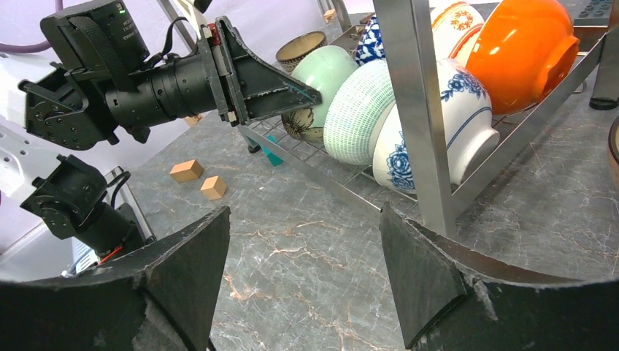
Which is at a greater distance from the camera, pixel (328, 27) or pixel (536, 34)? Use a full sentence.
Measured from the camera, the farther of pixel (328, 27) and pixel (536, 34) is pixel (328, 27).
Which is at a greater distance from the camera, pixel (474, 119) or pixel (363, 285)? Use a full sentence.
Measured from the camera, the farther of pixel (474, 119) and pixel (363, 285) is pixel (363, 285).
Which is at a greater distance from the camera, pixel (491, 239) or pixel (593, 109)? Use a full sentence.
Measured from the camera, the farther of pixel (491, 239) and pixel (593, 109) is pixel (593, 109).
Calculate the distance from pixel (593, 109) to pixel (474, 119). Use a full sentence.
The direct distance between pixel (593, 109) and pixel (474, 119) works out to 21.2 cm.
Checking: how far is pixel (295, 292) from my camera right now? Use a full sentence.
The distance between the lens and pixel (295, 292) is 31.8 cm.
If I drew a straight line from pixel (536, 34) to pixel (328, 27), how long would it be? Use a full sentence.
The actual distance between pixel (536, 34) and pixel (328, 27) is close to 67.5 cm.
